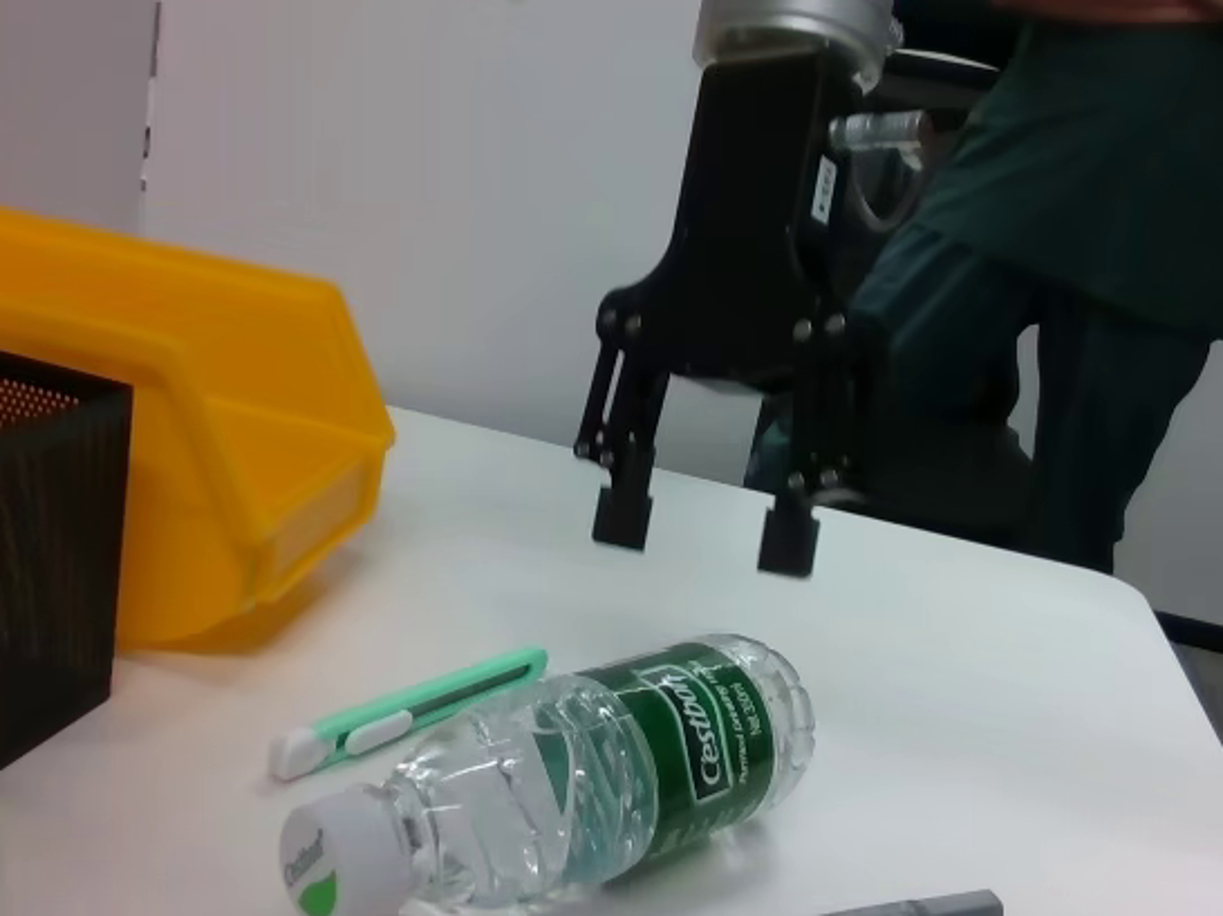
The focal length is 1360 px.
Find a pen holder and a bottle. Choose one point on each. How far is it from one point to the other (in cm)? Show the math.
Pen holder: pixel (14, 446), depth ≈ 37.6 cm
Bottle: pixel (572, 778), depth ≈ 37.2 cm
Gap in the image plane ≈ 17.7 cm
Depth gap = 37.6 − 37.2 = 0.4 cm
Straight-line distance = √(gap in the image plane² + depth gap²) = √(17.7² + 0.4²) = 17.7 cm
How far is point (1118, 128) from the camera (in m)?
1.414
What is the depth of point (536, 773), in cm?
36.8
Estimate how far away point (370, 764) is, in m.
0.449
